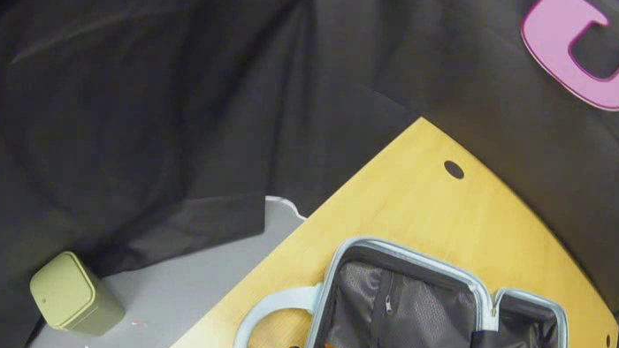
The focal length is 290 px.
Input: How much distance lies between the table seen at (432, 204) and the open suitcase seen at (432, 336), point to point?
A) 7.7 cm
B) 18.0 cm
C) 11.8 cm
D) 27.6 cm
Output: D) 27.6 cm
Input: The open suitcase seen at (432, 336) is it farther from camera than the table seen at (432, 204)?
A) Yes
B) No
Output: B) No
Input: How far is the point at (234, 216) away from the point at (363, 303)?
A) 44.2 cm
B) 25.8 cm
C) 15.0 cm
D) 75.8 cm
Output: D) 75.8 cm
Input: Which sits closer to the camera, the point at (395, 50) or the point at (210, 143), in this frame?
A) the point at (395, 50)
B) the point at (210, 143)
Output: A) the point at (395, 50)
